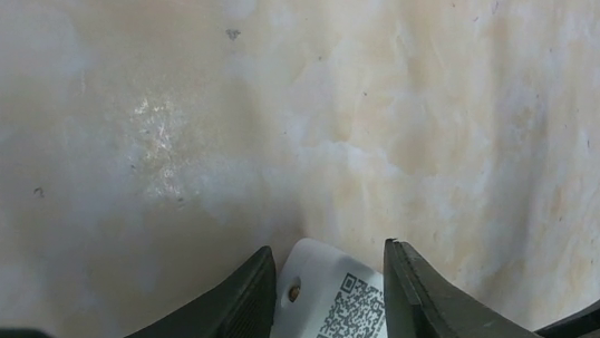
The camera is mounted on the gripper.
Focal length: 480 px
### How far away from the fingertips is the white remote at 330,334?
Around 2.4 cm to the white remote at 330,334.

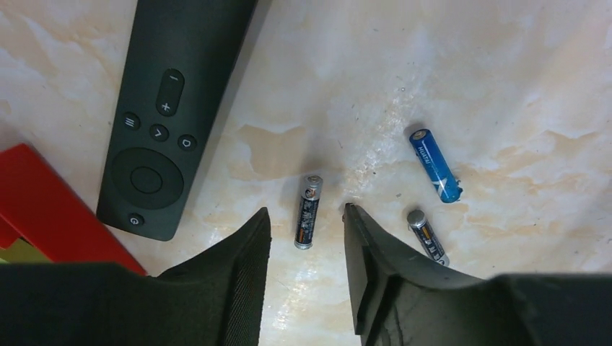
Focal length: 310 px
### How far away from the fingertips is the dark battery at 311,185?
Around 1.5 cm to the dark battery at 311,185.

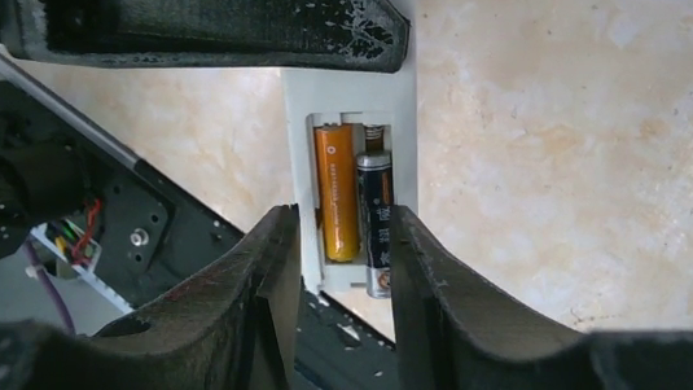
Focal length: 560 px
### How far away from the fingertips is the dark battery at 373,162?
Around 1.6 cm to the dark battery at 373,162.

